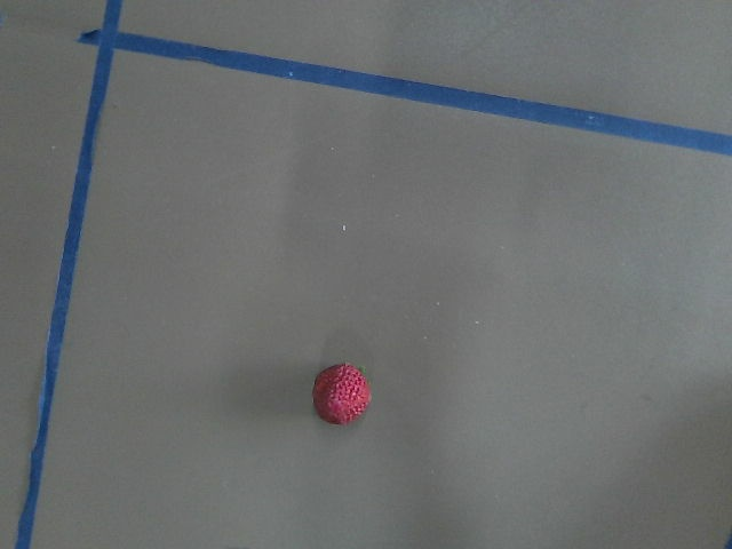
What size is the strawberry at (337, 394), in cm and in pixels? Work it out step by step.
True span ≈ 3.1 cm
Edge pixels: (314, 407), (366, 380)
Span in pixels = √((366 − 314)² + (407 − 380)²) = 59 px
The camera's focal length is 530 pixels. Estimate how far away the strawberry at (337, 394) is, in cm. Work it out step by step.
Depth = focal length × true span ÷ span in pixels = 530 × 3.1 ÷ 59 = 27.8 cm
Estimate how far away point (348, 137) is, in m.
0.29
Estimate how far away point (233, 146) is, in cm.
30.0
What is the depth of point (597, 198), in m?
0.28
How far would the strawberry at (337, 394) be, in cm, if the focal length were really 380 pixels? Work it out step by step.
Depth = focal length × true span ÷ span in pixels = 380 × 3.1 ÷ 59 = 20.0 cm
